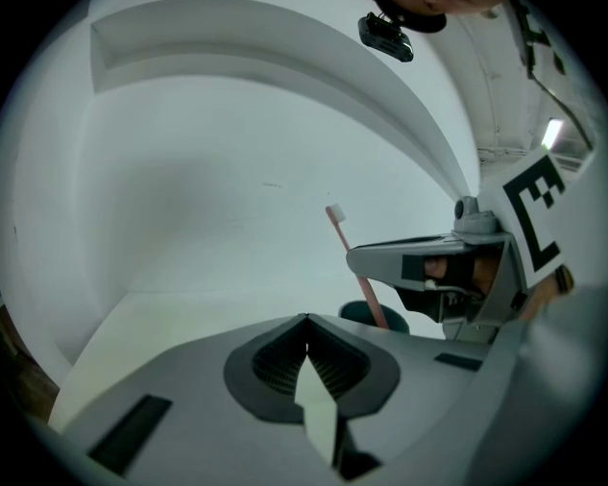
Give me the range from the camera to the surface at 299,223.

I'd say 407 millimeters.

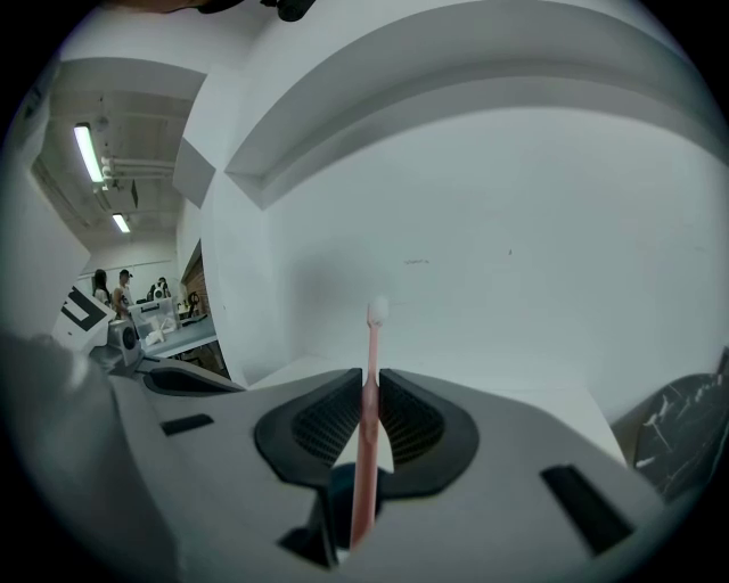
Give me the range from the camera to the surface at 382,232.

I'd say 351 millimeters.

